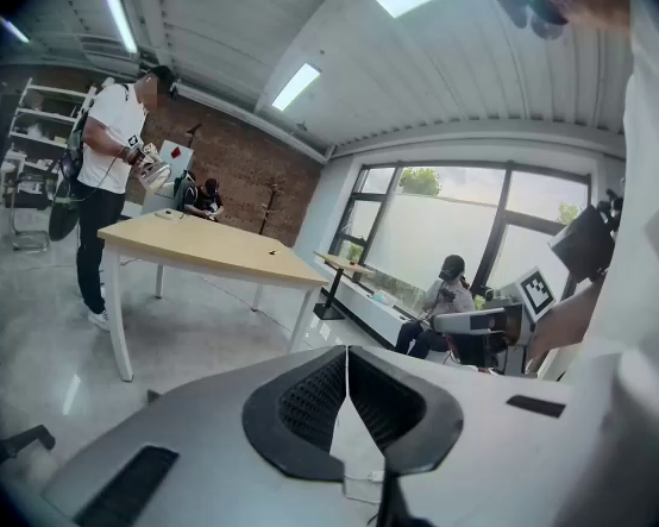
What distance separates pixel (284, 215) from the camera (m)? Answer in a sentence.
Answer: The depth of pixel (284, 215) is 3.87 meters.
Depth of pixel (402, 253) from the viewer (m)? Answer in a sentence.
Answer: The range from the camera to pixel (402, 253) is 2.40 meters.
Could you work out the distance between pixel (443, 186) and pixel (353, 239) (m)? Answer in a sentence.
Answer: Pixel (443, 186) and pixel (353, 239) are 1.69 meters apart.
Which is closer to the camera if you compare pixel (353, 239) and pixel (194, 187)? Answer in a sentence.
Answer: Between pixel (194, 187) and pixel (353, 239), the nearer to the camera turns out to be pixel (194, 187).
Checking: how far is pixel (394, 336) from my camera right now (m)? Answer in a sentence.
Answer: Pixel (394, 336) appears at a camera distance of 1.88 meters.
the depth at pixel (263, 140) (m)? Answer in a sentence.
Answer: By my estimate, pixel (263, 140) is 3.11 meters from the camera.
